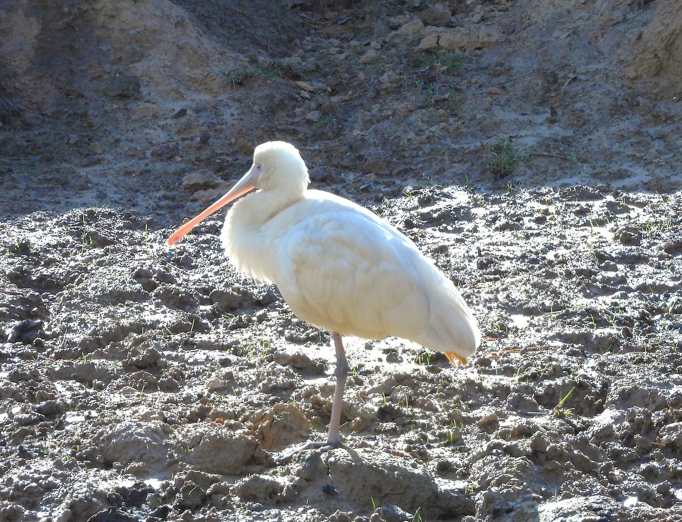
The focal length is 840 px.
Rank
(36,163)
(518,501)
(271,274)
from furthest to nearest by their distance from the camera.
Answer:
(36,163) → (271,274) → (518,501)

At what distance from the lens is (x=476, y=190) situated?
8.99 m

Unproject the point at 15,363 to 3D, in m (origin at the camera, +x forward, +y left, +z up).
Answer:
(6.05, 2.35, -0.74)

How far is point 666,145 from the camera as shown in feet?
30.5

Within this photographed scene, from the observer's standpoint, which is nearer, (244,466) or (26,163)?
(244,466)

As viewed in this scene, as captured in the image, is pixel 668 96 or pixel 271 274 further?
pixel 668 96

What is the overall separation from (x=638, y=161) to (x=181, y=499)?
6.64 meters

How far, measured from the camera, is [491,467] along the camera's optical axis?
4.80 m

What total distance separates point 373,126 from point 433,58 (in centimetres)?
171

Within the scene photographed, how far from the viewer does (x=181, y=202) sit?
888cm

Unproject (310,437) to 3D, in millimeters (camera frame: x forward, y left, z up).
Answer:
(5379, 198, -1131)

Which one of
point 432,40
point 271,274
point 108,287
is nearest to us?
point 271,274

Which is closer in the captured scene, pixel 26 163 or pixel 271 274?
pixel 271 274

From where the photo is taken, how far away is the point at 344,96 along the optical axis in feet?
35.8

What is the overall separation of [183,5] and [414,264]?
307 inches

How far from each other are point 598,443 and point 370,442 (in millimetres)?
1407

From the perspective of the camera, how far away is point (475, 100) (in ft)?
33.8

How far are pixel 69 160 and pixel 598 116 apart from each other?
6.14 metres

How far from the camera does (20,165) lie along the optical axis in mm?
9406

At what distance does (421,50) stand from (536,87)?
1.82 m

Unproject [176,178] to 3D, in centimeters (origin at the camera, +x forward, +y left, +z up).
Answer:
(930, 182, 92)

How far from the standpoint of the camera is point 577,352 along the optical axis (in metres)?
6.12

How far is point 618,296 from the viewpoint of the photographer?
6.95m
